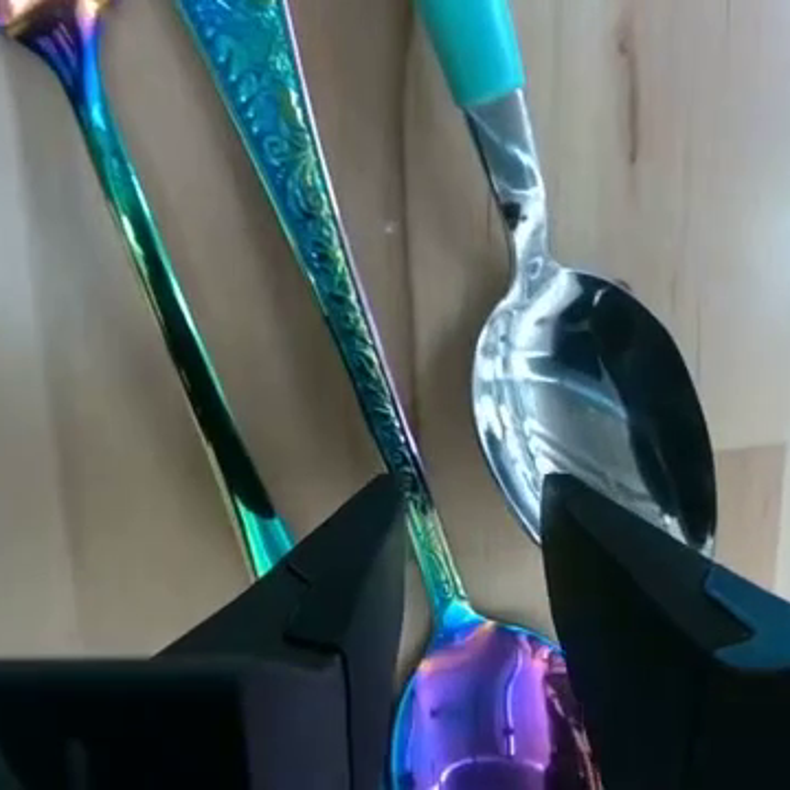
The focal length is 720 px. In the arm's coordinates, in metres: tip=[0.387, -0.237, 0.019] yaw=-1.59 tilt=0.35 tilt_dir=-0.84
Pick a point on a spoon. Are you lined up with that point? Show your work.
Spoon: pixel (486, 734)
Spot straight below the gripper: (459, 488)
Gap right in the picture ≈ 0.003 m
Gap up in the picture ≈ -0.043 m
Picture right, in the arm's axes = (cos(yaw), sin(yaw)) = (cos(-1.59), sin(-1.59)) = (-0.019, -1.000)
Picture up, in the arm's axes = (-sin(yaw), cos(yaw)) = (1.000, -0.019)
Move = gap right × picture right + gap up × picture up = 0.003 × (-0.019, -1.000) + (-0.043) × (1.000, -0.019) = (-0.043, -0.002) m
Target = tip + move = (0.387, -0.237) + (-0.043, -0.002) = (0.344, -0.239) m
Length of the move = √((-0.043)² + (-0.002)²) = 0.043 m
Lined up (within 0.02 m)? 0.043 ≥ 0.02, so no
